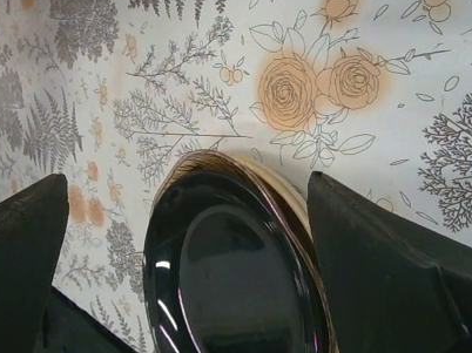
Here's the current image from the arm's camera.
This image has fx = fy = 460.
| sensor-to-black plate seen at (238,307) distance | 26.3 cm. |
| the black plate seen at (238,307) left-right offset relative to the gripper | 2.8 cm to the right. |
